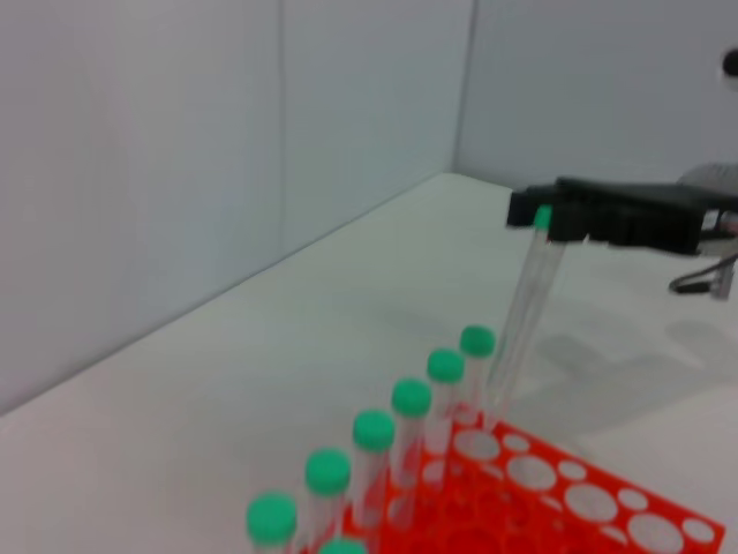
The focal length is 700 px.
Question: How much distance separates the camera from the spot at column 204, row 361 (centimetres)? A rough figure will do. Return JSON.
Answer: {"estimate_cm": 58}

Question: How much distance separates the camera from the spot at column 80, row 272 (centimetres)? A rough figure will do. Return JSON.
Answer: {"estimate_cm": 53}

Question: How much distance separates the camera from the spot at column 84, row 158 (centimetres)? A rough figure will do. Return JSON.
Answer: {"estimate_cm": 49}

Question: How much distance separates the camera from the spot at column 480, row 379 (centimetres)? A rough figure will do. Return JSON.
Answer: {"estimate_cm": 44}

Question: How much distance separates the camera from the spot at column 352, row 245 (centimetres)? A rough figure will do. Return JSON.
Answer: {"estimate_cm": 78}

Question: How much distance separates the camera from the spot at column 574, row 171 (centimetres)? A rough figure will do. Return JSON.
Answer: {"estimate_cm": 92}

